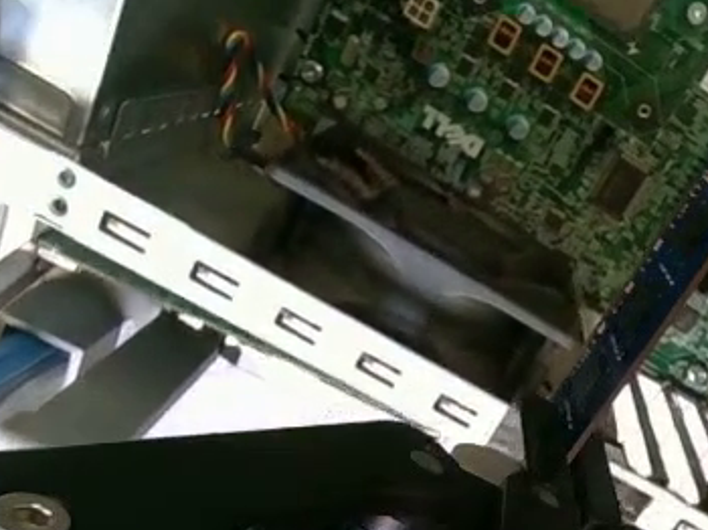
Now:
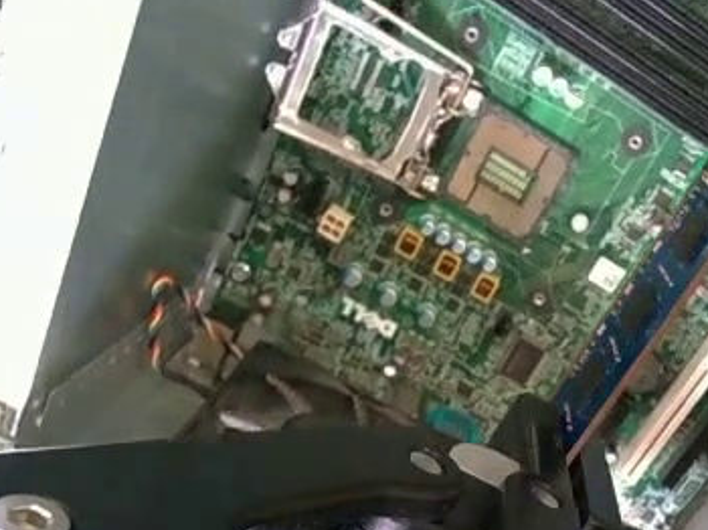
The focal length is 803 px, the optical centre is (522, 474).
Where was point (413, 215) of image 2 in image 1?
[509, 4]
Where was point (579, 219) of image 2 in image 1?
[697, 8]
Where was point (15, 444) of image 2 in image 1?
[80, 155]
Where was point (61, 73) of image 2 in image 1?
out of view
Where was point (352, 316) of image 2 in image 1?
[434, 130]
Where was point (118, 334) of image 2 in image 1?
[189, 83]
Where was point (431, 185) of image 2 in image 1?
out of view
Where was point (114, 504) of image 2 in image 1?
on the gripper
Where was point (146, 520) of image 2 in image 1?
on the gripper
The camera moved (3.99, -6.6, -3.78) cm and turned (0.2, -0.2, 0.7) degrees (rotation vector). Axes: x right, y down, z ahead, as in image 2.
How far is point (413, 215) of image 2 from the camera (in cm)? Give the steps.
In image 1: (509, 4)
Lens distortion: small
Corrected for the turn = (509, 4) rotated by (-0.2, 0.2, -0.7) degrees = (506, 8)
Disparity in y = 8 − 215 = -207 px
Pixels from centre = 8 − 474 = -466 px
Depth = (focal length × move down − pixels from centre × move ahead) ÷ disparity = (803 × (-6.6) − (-466) × (-3.78)) ÷ (-207) = (-5299.8 − 1761.48) ÷ (-207) = -7061.28 ÷ (-207) = 34.1 cm
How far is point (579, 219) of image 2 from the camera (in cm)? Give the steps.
In image 1: (697, 8)
Lens distortion: small
Corrected for the turn = (697, 8) rotated by (-0.2, 0.2, -0.7) degrees = (694, 9)
Disparity in y = 9 − 219 = -210 px
Pixels from centre = 9 − 474 = -465 px
Depth = (focal length × move down − pixels from centre × move ahead) ÷ disparity = (803 × (-6.6) − (-465) × (-3.78)) ÷ (-210) = (-5299.8 − 1757.7) ÷ (-210) = -7057.5 ÷ (-210) = 33.6 cm
